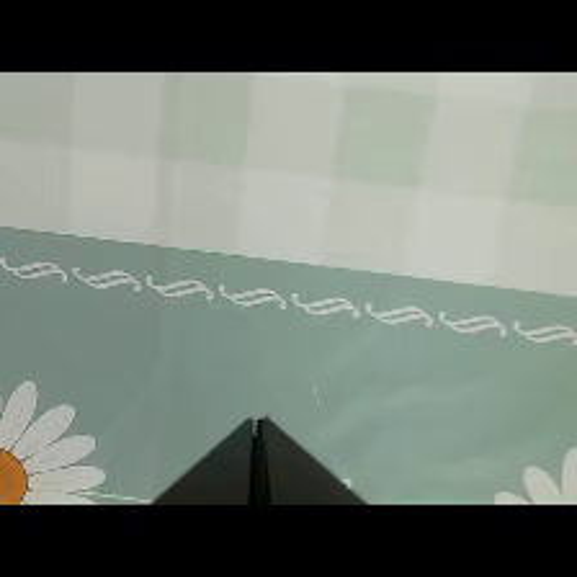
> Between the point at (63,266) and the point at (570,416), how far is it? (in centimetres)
26.9
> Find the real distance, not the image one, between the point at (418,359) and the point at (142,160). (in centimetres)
16.8
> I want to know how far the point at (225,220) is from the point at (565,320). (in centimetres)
17.5
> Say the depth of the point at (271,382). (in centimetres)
30.7
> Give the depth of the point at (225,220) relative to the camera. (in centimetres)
28.8
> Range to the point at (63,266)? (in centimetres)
29.6
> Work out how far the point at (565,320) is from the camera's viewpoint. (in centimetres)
29.3
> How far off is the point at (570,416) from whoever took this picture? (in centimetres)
30.5
